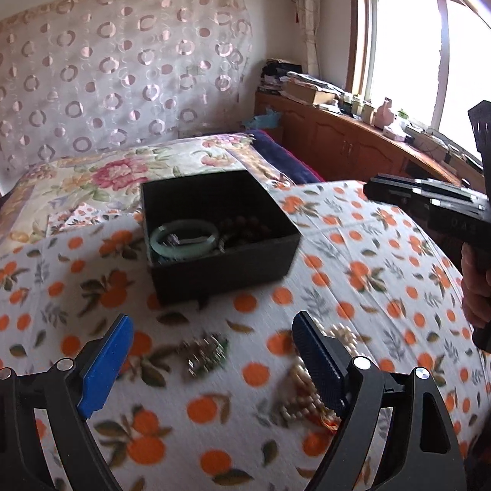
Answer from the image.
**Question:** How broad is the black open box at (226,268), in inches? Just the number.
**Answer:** 5.5

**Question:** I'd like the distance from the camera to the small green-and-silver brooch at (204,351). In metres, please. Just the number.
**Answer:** 0.175

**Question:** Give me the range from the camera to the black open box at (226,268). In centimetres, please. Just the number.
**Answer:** 18.6

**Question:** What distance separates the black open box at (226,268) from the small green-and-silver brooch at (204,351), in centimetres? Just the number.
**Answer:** 6.8

